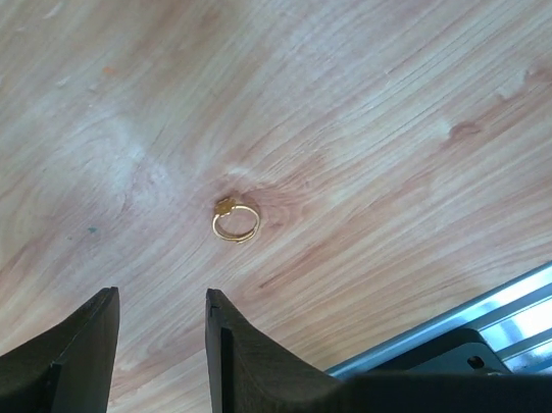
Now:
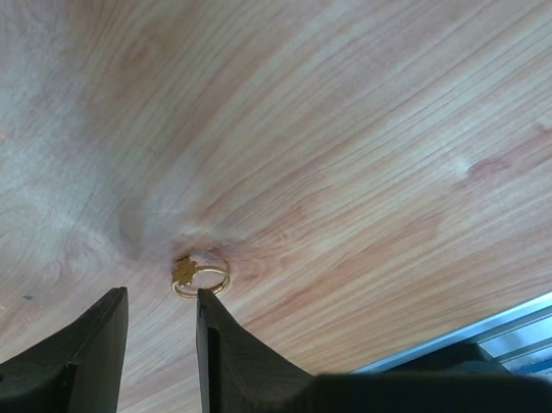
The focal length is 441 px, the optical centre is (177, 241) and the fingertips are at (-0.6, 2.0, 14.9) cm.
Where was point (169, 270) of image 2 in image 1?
[211, 211]
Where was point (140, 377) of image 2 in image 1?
[168, 339]
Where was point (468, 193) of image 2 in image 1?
[452, 153]
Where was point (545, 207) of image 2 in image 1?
[516, 174]
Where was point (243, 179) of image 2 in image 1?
[277, 125]
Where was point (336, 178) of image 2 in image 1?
[348, 130]
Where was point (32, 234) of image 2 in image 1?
[110, 162]
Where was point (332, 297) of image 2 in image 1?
[344, 255]
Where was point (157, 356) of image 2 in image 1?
[189, 311]
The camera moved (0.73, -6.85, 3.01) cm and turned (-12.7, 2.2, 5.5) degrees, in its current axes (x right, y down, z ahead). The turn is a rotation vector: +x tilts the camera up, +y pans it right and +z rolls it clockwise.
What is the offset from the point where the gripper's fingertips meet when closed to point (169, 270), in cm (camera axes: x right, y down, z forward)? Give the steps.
Match in image 1: (211, 211)
Lens distortion: small
With the camera's turn undone = (211, 211) rotated by (12.7, -2.2, -5.5) degrees = (187, 107)
Parallax in y = 107 - 270 = -163 px
Pixels from centre = 107 - 241 = -134 px
Depth = (focal length × move down - pixels from centre × move ahead) / parallax = (441 × (-6.85) - (-134) × 3.01) / (-163) = (-3020.85 - (-403.34)) / (-163) = -2617.51 / (-163) = 16.1 cm
Right of the camera = (x - centre x) × depth / focal length = (169 - 177) × 16.1 / 441 = -0.3 cm
Down from the camera = (y - centre y) × depth / focal length = (270 - 241) × 16.1 / 441 = 1.1 cm
Offset = (right, down, depth) - fingertips = (-0.3, 1.1, 16.1) - (-0.6, 2.0, 14.9) = (0.3, -0.9, 1.2) cm
Between the fingers? maybe
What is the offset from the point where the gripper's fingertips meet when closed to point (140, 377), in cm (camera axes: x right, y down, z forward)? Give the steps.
Match in image 1: (168, 339)
Lens distortion: small
With the camera's turn undone = (168, 339) rotated by (12.7, -2.2, -5.5) degrees = (156, 241)
Parallax in y = 241 - 377 = -136 px
Pixels from centre = 241 - 241 = 0 px
Depth = (focal length × move down - pixels from centre × move ahead) / parallax = (441 × (-6.85) - 0 × 3.01) / (-136) = (-3020.85 - 0) / (-136) = -3020.85 / (-136) = 22.2 cm
Right of the camera = (x - centre x) × depth / focal length = (140 - 177) × 22.2 / 441 = -1.9 cm
Down from the camera = (y - centre y) × depth / focal length = (377 - 241) × 22.2 / 441 = 6.8 cm
Offset = (right, down, depth) - fingertips = (-1.9, 6.8, 22.2) - (-0.6, 2.0, 14.9) = (-1.3, 4.8, 7.3) cm
Between the fingers? no
